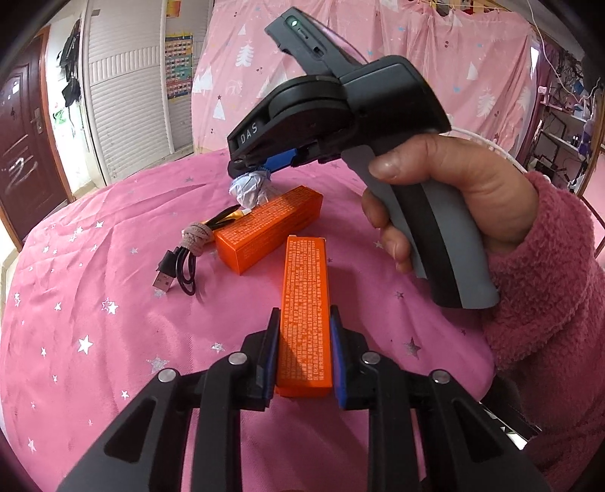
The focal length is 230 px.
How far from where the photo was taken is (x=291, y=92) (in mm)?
85

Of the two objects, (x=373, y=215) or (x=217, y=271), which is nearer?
(x=373, y=215)

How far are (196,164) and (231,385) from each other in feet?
0.93

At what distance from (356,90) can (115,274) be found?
0.662ft

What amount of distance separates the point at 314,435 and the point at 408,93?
0.527ft

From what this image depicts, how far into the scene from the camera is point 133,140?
1415mm

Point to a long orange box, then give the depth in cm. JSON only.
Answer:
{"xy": [306, 299], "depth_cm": 11.6}

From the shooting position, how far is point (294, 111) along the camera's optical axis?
0.287 feet

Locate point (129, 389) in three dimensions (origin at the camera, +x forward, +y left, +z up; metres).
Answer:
(0.086, 0.097, -0.073)

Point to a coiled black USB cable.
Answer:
[180, 265]

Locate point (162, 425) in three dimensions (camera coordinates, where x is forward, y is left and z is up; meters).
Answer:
(0.042, 0.039, -0.046)

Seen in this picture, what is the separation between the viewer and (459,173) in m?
0.08

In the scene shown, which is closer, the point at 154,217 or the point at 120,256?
the point at 120,256

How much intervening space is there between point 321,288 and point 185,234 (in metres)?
0.09

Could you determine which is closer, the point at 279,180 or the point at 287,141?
the point at 287,141

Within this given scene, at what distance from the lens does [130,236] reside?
166 mm

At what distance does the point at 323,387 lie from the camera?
0.09 metres

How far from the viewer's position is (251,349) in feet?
0.28

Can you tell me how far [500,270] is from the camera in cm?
9.3
